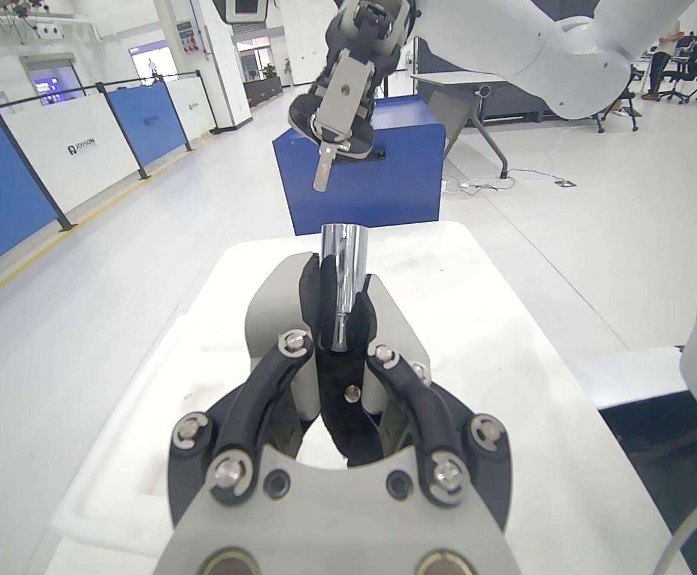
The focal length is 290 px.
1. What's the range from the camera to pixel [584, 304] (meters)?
Roughly 1.254 m.
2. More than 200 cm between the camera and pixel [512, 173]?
Yes.
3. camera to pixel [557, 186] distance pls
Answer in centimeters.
Roughly 218.3 cm from the viewpoint.
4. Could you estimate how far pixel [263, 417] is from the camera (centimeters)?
It's about 7.2 cm away.
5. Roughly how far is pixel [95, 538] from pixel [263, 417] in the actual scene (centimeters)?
I get 33.6 cm.
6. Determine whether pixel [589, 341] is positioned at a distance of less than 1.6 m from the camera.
Yes.
